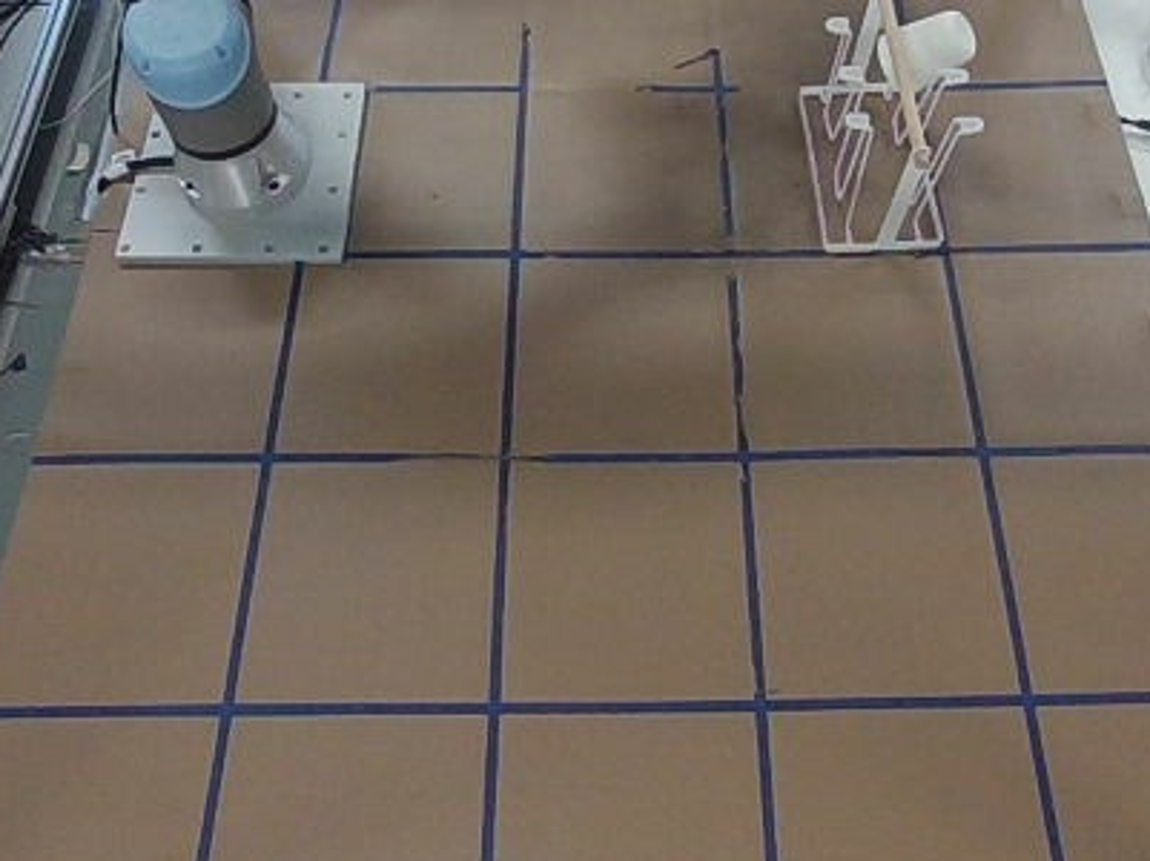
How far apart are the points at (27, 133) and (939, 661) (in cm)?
200.1
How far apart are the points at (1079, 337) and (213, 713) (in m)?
0.928
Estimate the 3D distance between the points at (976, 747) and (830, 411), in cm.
33.4
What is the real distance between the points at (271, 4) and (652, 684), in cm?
97.1
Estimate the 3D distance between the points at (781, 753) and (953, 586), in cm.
22.5
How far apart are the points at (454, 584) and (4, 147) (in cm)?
161.0
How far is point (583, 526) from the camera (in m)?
1.027
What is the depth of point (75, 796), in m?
0.911
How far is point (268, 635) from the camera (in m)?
0.978
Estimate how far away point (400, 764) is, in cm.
92.4
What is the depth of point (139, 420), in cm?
108.4
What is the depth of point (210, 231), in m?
1.184
